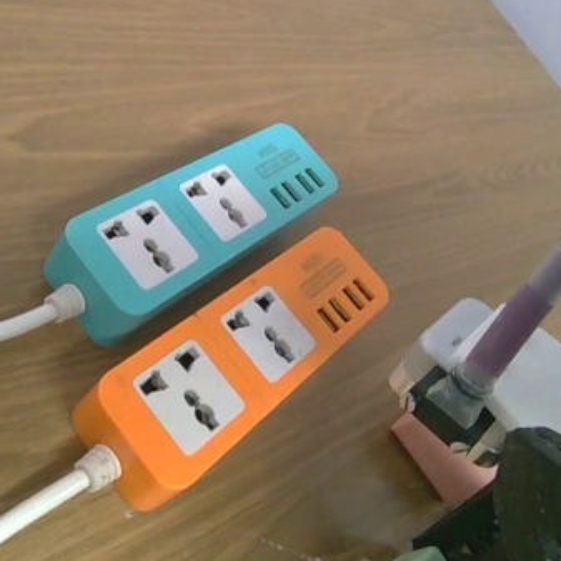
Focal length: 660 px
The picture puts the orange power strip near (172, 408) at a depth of 23.5cm.
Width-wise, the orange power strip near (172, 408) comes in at 4.8cm.
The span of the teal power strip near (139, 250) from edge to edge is 4.9cm.
